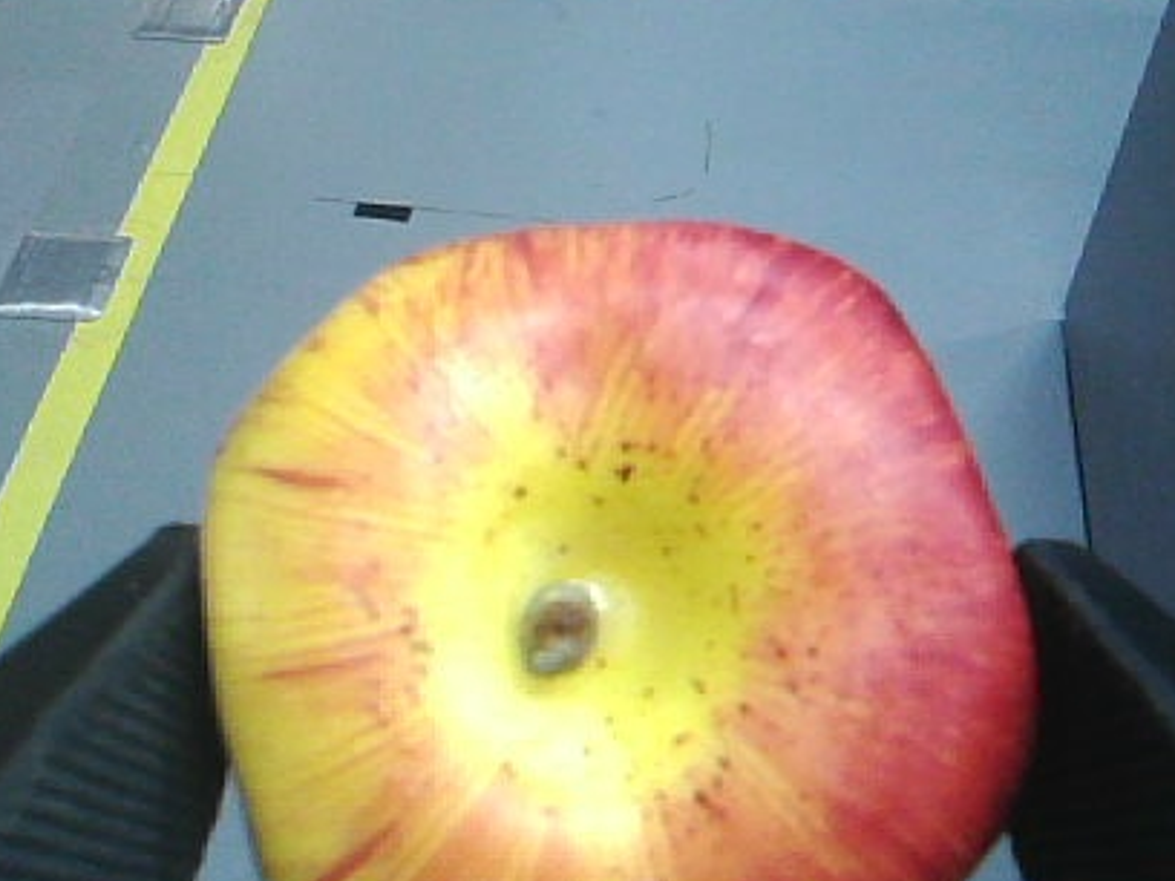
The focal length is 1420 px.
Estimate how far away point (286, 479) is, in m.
0.105
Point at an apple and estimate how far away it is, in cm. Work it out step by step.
Position in the image: (620, 643)
Opposite edges: (208, 619), (1026, 619)
Span in pixels = 1026 - 208 = 818 px
True span ~ 6.1 cm
Distance = focal length * true span / span in pixels = 1420 * 6.1 / 818 = 10.6 cm
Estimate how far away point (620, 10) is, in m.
1.779
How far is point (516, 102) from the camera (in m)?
1.670
